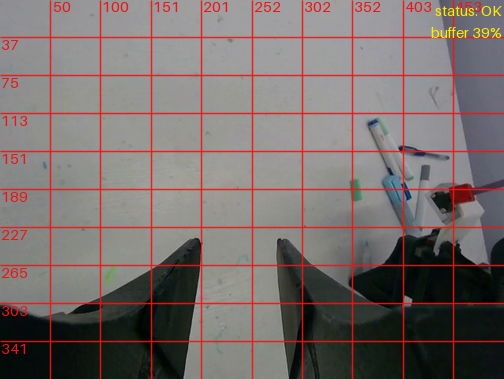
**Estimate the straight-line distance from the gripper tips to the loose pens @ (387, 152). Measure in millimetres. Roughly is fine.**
~411 mm

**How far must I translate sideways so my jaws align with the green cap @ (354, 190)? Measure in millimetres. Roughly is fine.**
153 mm right

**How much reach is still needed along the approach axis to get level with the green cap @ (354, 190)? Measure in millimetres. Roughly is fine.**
~220 mm

